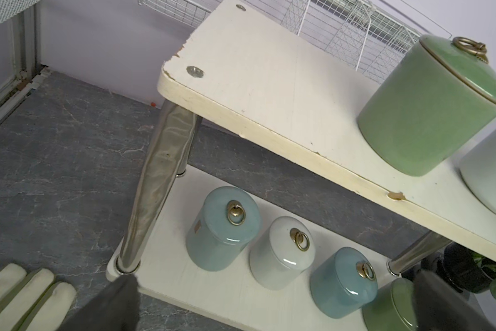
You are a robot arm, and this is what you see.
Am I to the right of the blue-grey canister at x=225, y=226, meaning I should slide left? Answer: Yes
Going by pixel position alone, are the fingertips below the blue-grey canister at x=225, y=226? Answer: Yes
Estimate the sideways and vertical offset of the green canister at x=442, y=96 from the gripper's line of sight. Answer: 12.3 centimeters right, 1.8 centimeters up
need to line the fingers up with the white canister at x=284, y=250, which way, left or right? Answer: Right
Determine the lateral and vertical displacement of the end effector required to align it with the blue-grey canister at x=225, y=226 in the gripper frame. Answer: 5.5 centimeters left, 17.2 centimeters down
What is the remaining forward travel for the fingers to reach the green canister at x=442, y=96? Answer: 12.5 centimeters
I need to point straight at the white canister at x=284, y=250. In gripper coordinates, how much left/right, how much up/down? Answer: 2.0 centimeters right, 21.8 centimeters down
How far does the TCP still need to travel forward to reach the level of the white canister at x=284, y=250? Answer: 20.6 centimeters
